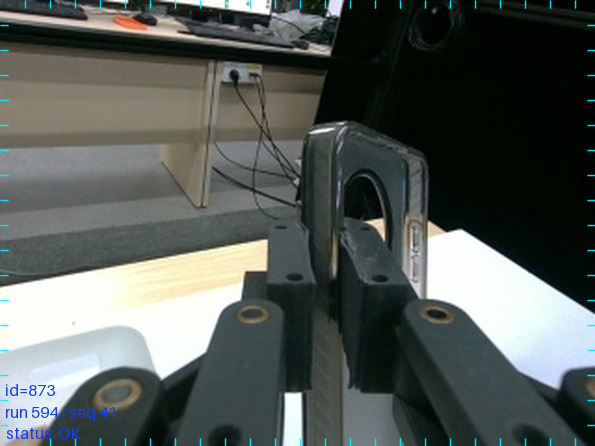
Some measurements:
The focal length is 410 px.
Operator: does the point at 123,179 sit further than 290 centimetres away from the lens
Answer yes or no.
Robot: no
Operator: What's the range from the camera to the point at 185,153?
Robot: Depth: 192 centimetres.
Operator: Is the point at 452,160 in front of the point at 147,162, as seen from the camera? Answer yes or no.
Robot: yes
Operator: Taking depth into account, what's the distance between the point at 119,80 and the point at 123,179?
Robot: They're about 67 centimetres apart.
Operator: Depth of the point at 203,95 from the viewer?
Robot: Around 163 centimetres.
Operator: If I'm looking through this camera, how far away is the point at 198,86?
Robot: 160 centimetres.
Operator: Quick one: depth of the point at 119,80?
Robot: 145 centimetres or so.
